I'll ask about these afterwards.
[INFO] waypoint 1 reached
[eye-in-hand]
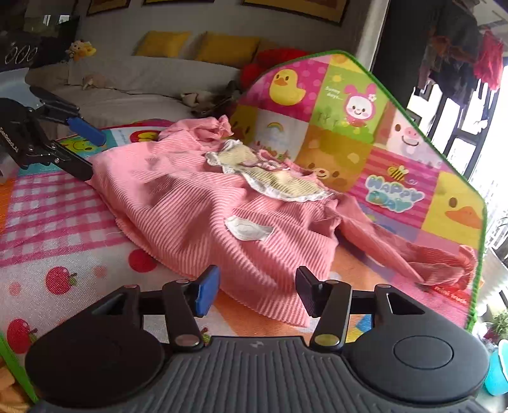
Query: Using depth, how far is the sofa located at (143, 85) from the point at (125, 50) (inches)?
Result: Approximately 24.3in.
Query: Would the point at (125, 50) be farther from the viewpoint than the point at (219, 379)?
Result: yes
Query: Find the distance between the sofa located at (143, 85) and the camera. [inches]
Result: I'd say 52.4in.
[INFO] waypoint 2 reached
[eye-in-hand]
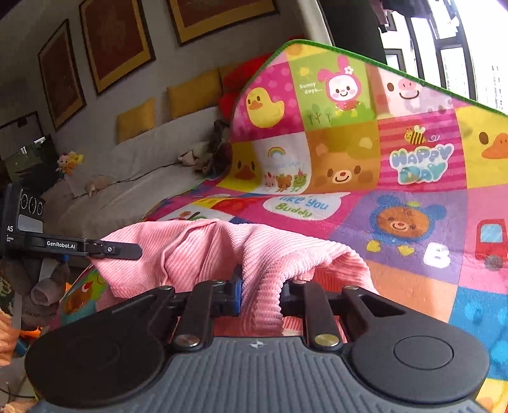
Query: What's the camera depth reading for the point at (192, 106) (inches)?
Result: Roughly 53.9in from the viewpoint.
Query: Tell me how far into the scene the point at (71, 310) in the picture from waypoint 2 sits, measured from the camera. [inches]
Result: Roughly 12.0in from the viewpoint.
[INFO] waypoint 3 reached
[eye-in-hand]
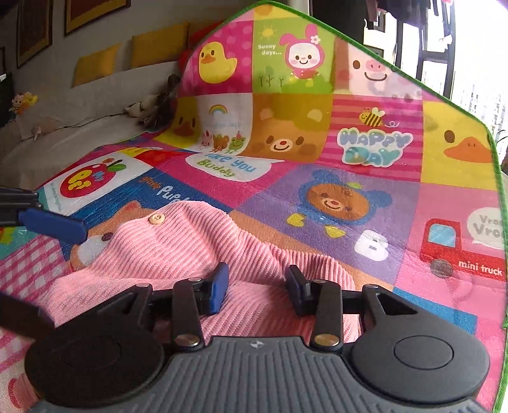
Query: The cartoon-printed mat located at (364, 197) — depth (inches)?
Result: It's 12.0in away.
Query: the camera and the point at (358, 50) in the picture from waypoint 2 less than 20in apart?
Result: no
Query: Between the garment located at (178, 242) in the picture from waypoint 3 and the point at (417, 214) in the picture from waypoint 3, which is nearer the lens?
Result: I'd say the garment located at (178, 242) in the picture from waypoint 3.
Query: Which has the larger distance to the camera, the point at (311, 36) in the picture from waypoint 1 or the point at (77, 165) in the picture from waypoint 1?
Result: Farther: the point at (311, 36) in the picture from waypoint 1
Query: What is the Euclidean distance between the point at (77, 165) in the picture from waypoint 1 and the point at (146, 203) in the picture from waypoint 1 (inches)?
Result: About 3.3in, straight-line.
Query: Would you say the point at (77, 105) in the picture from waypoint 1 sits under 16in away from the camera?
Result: no
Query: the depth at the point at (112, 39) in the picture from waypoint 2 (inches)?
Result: Approximately 49.1in.
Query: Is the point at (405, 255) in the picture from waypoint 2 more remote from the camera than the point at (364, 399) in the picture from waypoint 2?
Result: yes
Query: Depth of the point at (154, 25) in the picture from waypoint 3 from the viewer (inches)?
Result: The point at (154, 25) in the picture from waypoint 3 sits about 40.7in away.
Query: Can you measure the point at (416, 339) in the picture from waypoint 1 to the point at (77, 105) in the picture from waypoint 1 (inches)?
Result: approx 58.4in
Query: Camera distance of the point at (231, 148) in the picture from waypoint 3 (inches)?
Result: The camera is 22.7in from the point at (231, 148) in the picture from waypoint 3.
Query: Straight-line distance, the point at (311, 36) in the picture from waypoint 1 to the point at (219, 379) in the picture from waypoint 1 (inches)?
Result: That's roughly 65.3in.
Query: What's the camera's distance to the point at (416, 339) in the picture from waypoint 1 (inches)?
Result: Roughly 1.8in from the viewpoint.
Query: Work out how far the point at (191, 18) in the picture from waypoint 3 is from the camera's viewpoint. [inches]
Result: Maybe 40.1in.
